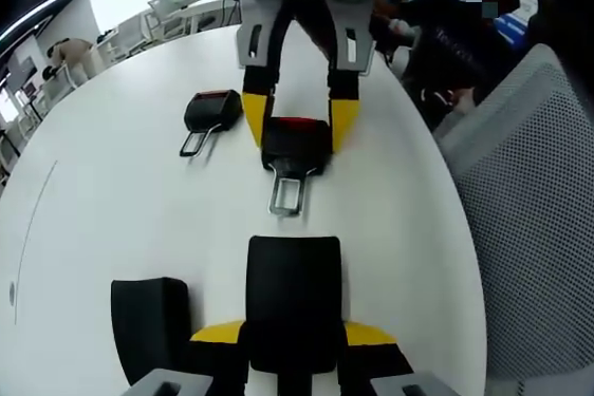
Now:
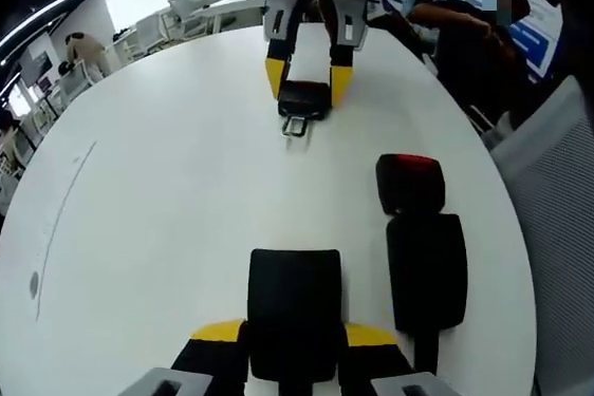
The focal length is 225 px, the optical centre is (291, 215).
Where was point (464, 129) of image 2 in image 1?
[404, 129]
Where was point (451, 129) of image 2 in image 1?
[384, 131]
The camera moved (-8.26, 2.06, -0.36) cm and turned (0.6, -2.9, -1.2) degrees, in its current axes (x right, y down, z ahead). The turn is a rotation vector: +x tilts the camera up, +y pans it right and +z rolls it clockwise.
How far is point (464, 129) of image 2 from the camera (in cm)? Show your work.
Same point in image 1: (404, 129)
Lens distortion: too large to triangulate
Depth by eye ≈ 20.1 cm
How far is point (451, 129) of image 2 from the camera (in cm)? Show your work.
Same point in image 1: (384, 131)
Lens distortion: too large to triangulate
Depth by eye ≈ 20.0 cm
